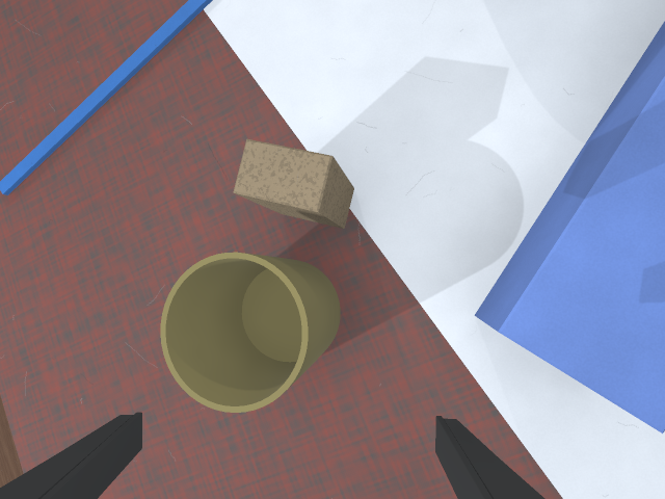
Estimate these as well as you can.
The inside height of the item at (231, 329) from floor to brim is 67 millimetres.
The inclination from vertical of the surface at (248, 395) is 0 deg.
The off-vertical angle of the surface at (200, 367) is 0 deg.
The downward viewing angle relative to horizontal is 78 deg.
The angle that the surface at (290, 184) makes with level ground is 0 deg.
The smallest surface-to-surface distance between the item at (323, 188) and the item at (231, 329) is 21 millimetres.
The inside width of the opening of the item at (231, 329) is 54 millimetres.
